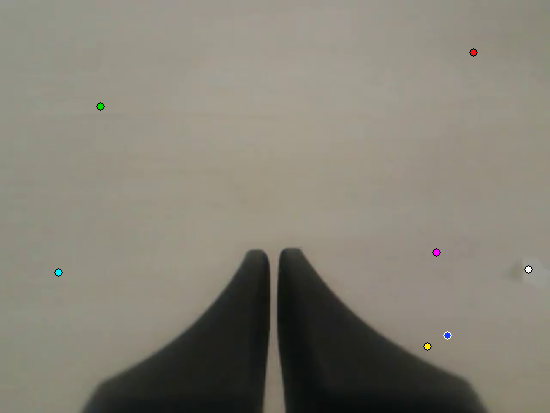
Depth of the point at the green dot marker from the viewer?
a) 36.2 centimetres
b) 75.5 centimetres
a) 36.2 centimetres
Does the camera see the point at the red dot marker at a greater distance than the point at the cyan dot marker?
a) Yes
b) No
a) Yes
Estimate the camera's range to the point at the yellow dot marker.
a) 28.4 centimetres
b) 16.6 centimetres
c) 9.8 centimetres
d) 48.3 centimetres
a) 28.4 centimetres
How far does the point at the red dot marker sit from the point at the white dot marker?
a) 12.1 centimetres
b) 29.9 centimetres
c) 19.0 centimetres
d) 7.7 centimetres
c) 19.0 centimetres
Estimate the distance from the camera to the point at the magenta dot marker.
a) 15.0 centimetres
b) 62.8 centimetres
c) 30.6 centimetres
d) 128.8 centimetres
c) 30.6 centimetres
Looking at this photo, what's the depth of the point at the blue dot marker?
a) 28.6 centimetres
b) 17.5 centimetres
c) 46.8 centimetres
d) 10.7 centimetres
a) 28.6 centimetres
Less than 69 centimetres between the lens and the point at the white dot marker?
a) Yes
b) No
a) Yes
